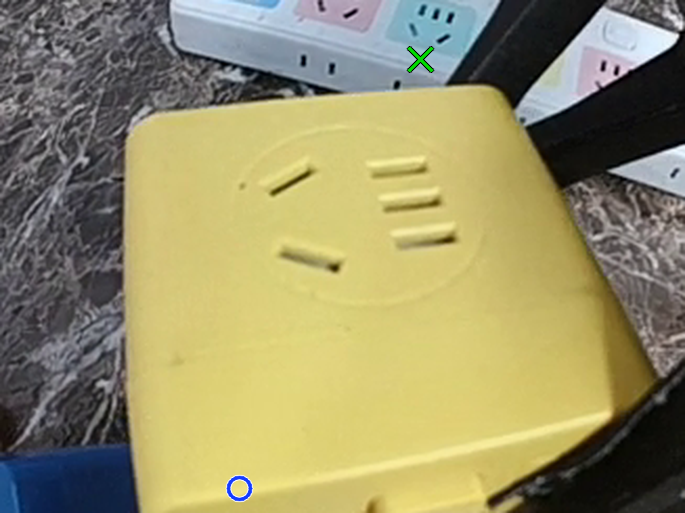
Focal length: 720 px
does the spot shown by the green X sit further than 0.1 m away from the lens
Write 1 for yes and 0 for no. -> 1
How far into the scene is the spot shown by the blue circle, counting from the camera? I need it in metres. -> 0.065 m
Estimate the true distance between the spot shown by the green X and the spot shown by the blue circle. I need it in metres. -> 0.249 m
